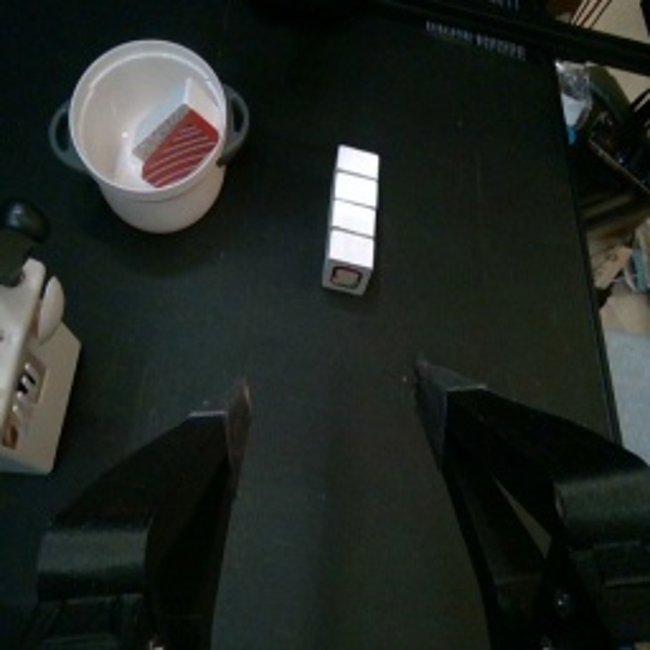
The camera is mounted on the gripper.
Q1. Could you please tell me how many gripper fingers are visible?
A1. Two.

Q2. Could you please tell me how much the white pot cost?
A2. Sorry, I can't tell its price.

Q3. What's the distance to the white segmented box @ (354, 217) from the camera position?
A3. Somewhere near 12.8 in.

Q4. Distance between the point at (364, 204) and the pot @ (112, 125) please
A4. Around 8.4 in.

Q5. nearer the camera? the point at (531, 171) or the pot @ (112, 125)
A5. The pot @ (112, 125) sits closer.

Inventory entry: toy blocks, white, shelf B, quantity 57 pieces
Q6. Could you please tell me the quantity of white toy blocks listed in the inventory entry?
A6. The entry lists 57 pieces.

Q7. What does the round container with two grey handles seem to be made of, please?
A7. It looks like plastic.

